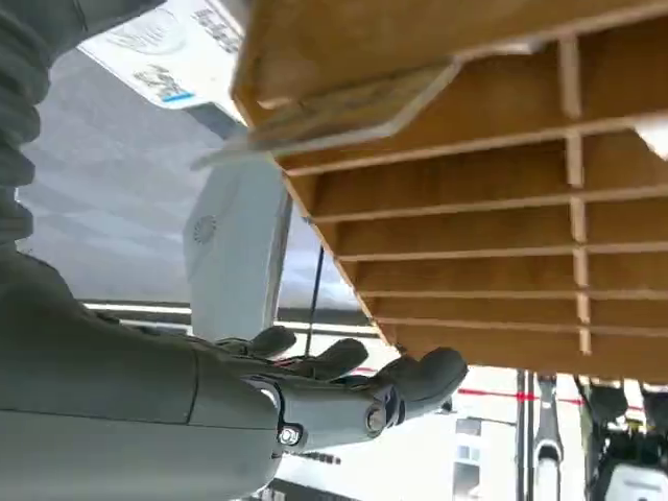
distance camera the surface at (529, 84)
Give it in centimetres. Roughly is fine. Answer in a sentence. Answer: From the lens, the surface at (529, 84) is about 14 centimetres away.
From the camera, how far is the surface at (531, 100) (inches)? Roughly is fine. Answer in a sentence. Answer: The surface at (531, 100) has a depth from the camera of 5 inches.
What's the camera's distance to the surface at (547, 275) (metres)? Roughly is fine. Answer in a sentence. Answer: Relative to the camera, the surface at (547, 275) sits at a depth of 0.18 metres.
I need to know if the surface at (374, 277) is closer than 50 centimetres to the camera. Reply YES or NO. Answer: YES.
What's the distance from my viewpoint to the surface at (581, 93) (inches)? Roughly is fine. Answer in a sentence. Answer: The surface at (581, 93) has a depth from the camera of 5 inches.
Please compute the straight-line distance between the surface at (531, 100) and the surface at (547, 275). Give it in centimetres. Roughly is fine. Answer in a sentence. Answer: The direct distance between the surface at (531, 100) and the surface at (547, 275) works out to 8 centimetres.
